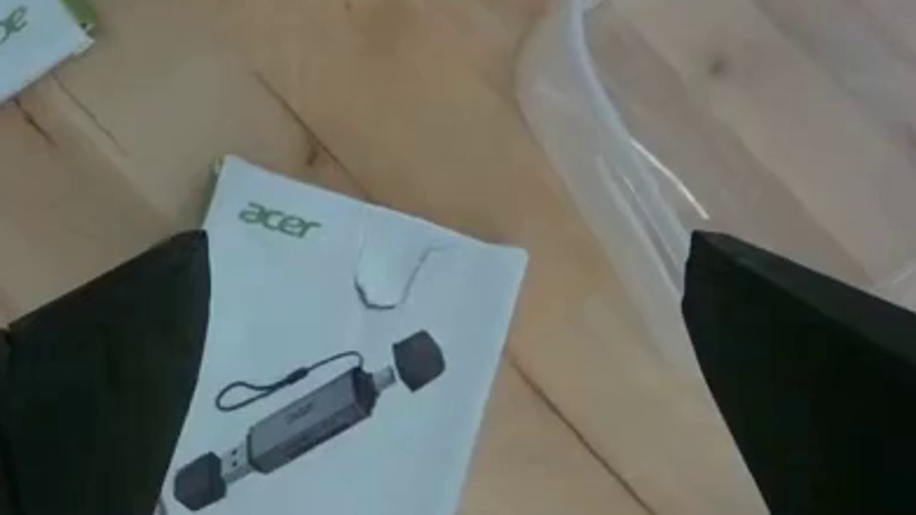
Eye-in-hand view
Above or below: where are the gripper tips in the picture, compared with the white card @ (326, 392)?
In the picture, the gripper tips are above the white card @ (326, 392).
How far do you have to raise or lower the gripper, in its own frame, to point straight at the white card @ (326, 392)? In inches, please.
Move the gripper 2.8 in down.
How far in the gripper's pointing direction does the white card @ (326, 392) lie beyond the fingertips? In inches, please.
2.6 in from the fingertips.
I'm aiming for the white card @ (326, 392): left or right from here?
Left.
